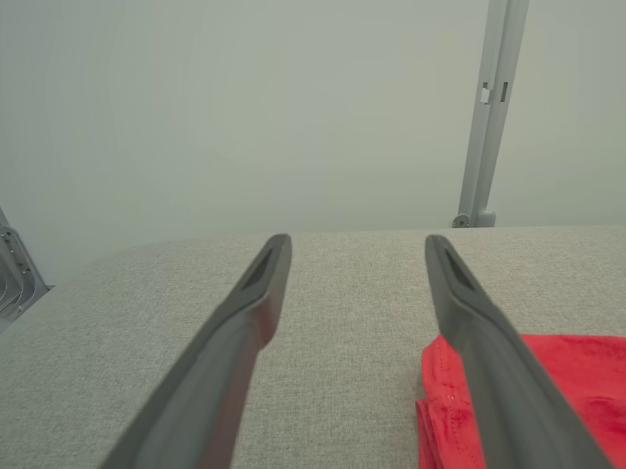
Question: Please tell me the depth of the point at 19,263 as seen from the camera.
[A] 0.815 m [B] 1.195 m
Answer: [A] 0.815 m

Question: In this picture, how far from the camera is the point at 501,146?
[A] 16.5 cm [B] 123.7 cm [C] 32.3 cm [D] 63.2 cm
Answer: [D] 63.2 cm

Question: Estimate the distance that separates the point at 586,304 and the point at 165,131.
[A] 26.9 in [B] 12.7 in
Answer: [A] 26.9 in

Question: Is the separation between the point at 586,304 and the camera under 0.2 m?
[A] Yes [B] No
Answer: [B] No

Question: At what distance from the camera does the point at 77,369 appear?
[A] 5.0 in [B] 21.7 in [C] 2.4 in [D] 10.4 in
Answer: [D] 10.4 in

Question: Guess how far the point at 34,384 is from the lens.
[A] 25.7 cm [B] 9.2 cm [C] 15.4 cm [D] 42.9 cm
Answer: [A] 25.7 cm

